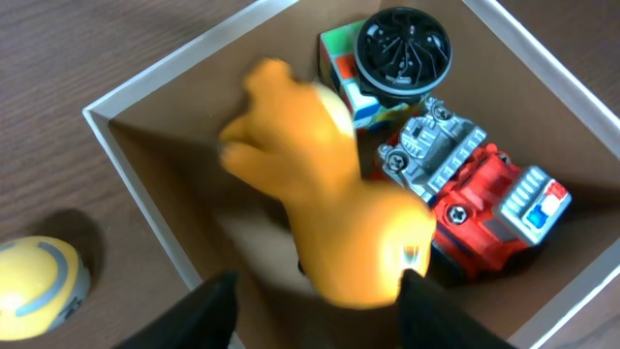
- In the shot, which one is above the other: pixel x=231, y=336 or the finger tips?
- The finger tips.
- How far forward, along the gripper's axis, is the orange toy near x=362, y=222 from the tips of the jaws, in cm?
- 3.7 cm.
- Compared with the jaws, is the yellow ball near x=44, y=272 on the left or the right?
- Left.
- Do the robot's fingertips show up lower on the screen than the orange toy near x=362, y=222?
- Yes.
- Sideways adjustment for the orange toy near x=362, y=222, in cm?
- Right 2.1 cm.
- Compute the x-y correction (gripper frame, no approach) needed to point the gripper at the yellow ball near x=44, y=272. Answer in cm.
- Left 15.1 cm, down 5.4 cm.
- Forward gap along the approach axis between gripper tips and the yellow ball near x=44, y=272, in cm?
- 6.2 cm.
